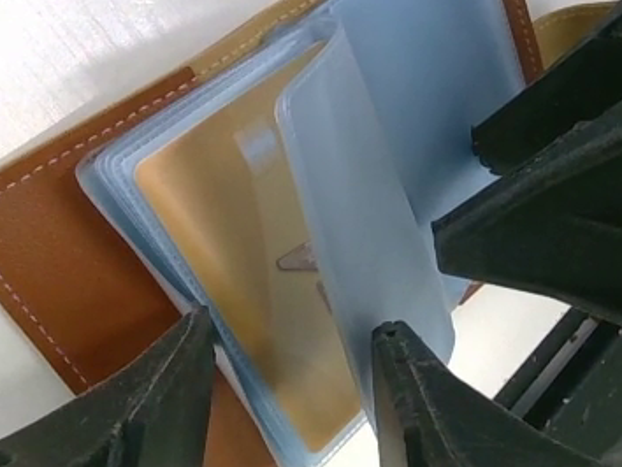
How far are the fingers' ends from the gold card at (x=220, y=188)? Answer in a sentence.
Measured at the fingertips, my distance to the gold card at (x=220, y=188) is 1.5 in.
how much do we shift the wrist sideways to center the fingers on the leather cover at (x=25, y=229)
Answer in a sentence.
The side-to-side move that centers the gripper on the leather cover at (x=25, y=229) is 2.2 in to the left.
What is the projected distance from the fingertips to the leather cover at (x=25, y=229) along the approach direction? Answer in a sentence.
To be level with the leather cover at (x=25, y=229), the gripper must still advance 0.4 in.
